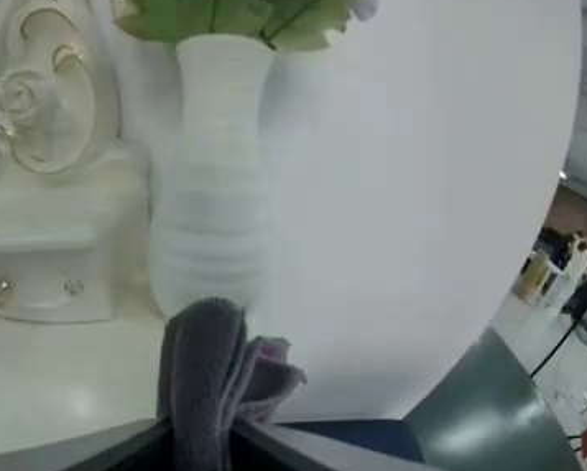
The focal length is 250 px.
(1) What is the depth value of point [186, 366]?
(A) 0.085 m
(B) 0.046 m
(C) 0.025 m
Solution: A
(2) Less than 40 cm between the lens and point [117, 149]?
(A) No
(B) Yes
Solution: B
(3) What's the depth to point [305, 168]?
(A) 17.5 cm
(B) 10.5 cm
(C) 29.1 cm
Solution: C
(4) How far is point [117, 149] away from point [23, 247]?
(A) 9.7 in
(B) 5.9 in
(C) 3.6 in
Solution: B
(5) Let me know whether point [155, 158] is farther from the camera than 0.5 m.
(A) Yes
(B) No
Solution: B
